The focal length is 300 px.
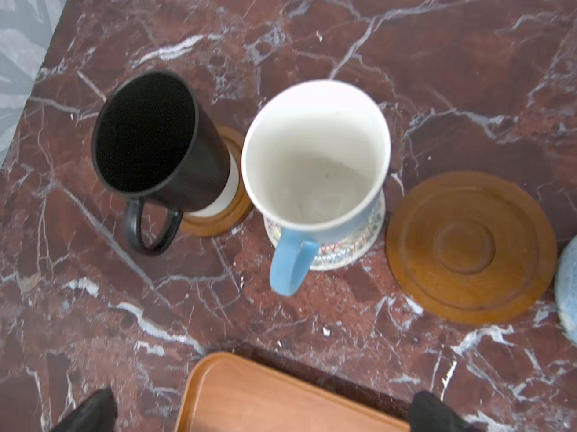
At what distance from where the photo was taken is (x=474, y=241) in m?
0.242

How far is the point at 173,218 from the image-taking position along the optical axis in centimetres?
24.6

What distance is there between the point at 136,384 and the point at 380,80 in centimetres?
36.3

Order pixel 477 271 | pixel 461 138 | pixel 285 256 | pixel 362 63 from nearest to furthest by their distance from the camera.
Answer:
pixel 285 256, pixel 477 271, pixel 461 138, pixel 362 63

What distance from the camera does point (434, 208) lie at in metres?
0.251

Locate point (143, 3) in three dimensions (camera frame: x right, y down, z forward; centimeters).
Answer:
(-19.2, -26.0, 38.7)

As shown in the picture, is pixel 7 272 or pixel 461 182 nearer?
pixel 461 182

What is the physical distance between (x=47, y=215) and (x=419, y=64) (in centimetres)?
44.2

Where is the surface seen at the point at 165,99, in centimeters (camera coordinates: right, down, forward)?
(-9.8, -8.5, 23.0)

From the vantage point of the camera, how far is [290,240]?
175mm

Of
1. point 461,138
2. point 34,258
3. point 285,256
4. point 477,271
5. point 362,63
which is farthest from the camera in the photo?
point 34,258

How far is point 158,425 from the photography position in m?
0.261

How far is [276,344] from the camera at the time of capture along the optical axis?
258 mm

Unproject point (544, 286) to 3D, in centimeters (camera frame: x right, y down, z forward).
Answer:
(17.5, 4.7, 22.4)

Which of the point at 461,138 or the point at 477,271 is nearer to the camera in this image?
the point at 477,271

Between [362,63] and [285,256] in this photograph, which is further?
[362,63]

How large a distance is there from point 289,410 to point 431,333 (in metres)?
0.128

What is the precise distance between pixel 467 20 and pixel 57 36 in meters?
0.514

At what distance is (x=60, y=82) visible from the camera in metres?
0.391

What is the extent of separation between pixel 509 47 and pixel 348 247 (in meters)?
0.206

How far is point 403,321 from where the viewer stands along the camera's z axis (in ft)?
0.801

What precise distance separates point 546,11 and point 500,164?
12.8cm

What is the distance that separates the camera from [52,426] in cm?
28.2
